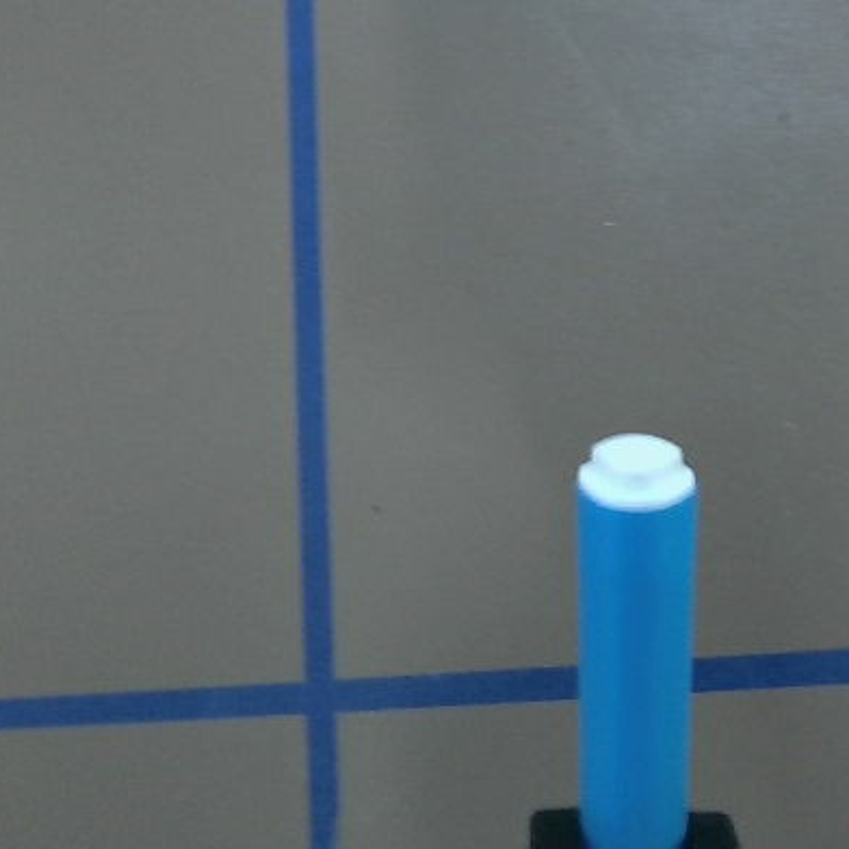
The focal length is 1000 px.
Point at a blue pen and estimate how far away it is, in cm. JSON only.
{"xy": [637, 490], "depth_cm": 12.7}
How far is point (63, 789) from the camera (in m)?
0.321
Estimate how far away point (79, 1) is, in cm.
35.5
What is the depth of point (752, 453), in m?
0.297
